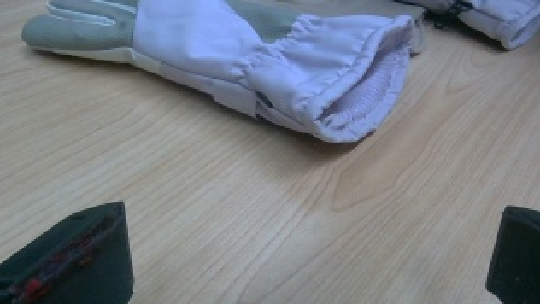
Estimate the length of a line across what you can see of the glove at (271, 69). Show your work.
Real span ≈ 24.3 cm
Edges: (31, 47), (402, 82)
Span in the image = √((402 - 31)² + (82 - 47)²) = 373 px
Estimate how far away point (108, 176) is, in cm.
17.3
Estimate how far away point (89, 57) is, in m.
0.24
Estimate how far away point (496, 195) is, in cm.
16.9
